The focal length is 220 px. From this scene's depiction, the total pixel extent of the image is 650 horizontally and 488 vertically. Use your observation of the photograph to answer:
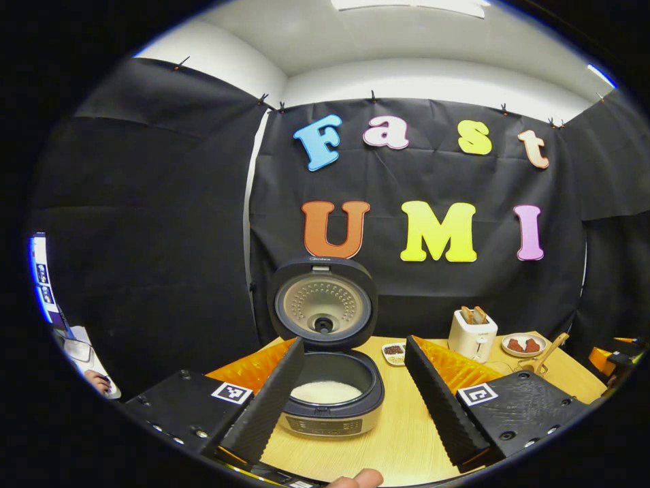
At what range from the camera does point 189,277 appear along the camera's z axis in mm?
750

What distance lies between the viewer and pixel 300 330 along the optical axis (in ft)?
1.390

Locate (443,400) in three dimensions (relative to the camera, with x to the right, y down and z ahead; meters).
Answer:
(0.045, 0.076, 0.058)

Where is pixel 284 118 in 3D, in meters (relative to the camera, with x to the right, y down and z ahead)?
(-0.266, -0.790, 1.027)

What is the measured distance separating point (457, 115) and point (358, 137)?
1.718 ft

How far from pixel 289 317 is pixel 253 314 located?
0.694m

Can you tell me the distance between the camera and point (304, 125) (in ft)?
3.251

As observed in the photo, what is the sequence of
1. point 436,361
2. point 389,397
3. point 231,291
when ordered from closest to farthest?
point 436,361 → point 389,397 → point 231,291

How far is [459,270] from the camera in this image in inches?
28.97

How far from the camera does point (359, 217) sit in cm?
87.7

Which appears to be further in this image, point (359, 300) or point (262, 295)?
point (262, 295)

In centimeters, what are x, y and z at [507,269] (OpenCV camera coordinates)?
(73.1, 11.8, 64.8)

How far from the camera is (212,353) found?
0.777 m

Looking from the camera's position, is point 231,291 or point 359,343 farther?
point 231,291

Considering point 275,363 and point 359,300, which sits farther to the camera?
point 359,300

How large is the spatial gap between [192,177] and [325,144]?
0.623 m

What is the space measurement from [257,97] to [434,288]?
1.463m

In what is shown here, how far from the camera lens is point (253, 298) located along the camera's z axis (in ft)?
3.280

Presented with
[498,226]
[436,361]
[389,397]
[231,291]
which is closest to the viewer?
[436,361]

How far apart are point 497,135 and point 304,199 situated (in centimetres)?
100.4

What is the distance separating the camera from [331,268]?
0.368 meters

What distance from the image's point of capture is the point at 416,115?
0.812 metres

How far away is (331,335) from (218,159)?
89.9cm
